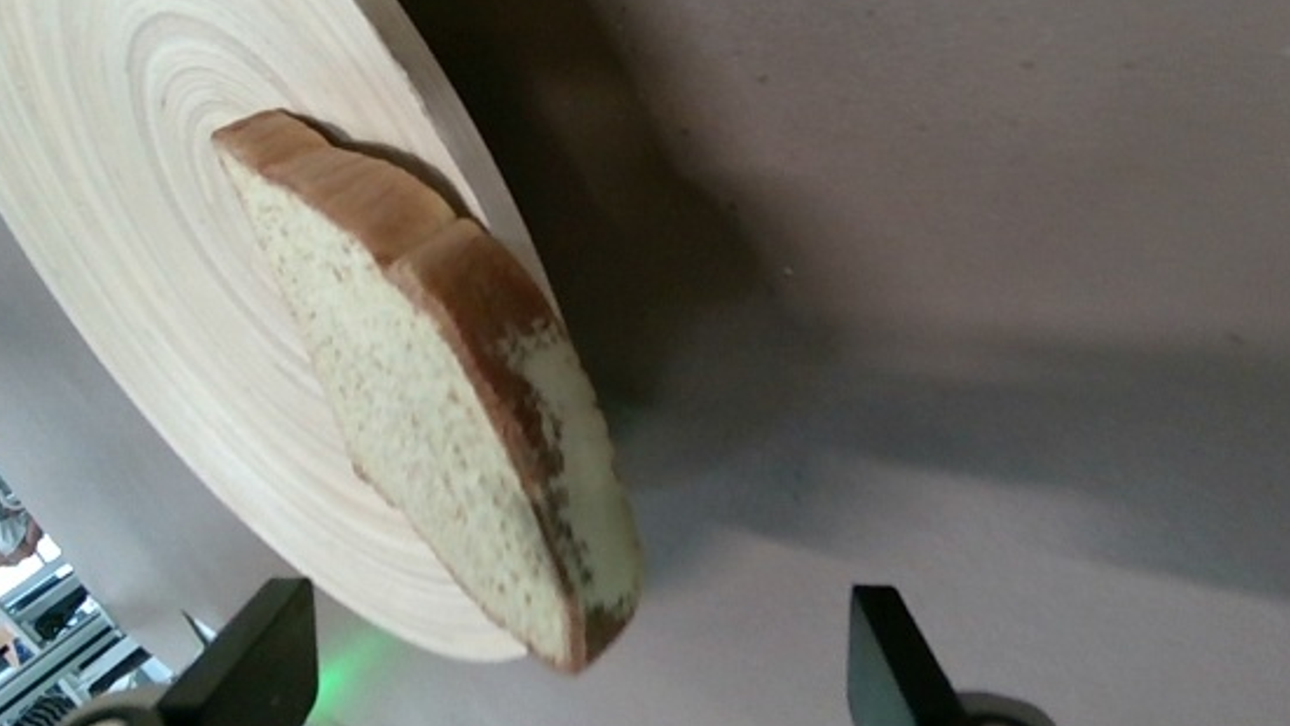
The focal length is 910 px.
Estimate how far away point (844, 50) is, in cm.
14.9
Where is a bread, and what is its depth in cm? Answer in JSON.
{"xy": [448, 368], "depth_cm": 15.3}
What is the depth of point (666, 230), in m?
0.197
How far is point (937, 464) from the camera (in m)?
0.183
